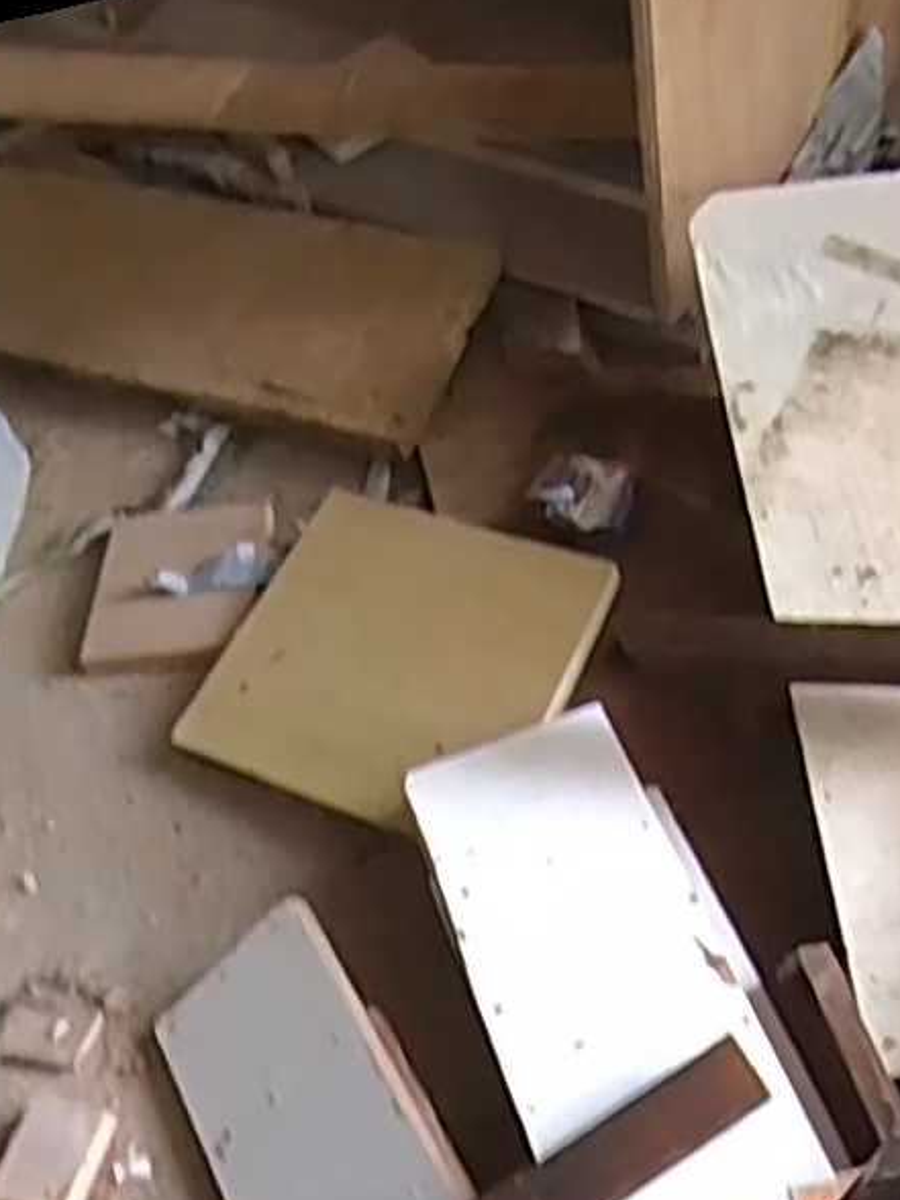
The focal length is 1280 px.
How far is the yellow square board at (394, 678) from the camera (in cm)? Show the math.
Endpoints: (264, 589), (564, 707)
Physical size ≈ 19.4 cm
Size in pixels = √((564 − 264)² + (707 − 589)²) = 322 px
Distance from the camera = focal length × physical size / size in pixels = 1280 × 19.4 / 322 = 77.1 cm
